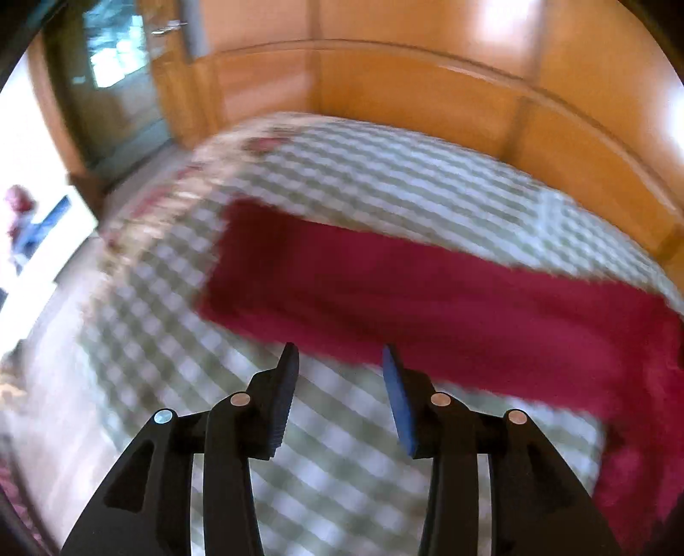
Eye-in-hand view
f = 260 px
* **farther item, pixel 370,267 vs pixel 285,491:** pixel 370,267
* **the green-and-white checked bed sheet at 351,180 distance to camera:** 27 cm
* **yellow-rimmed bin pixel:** yellow-rimmed bin not found
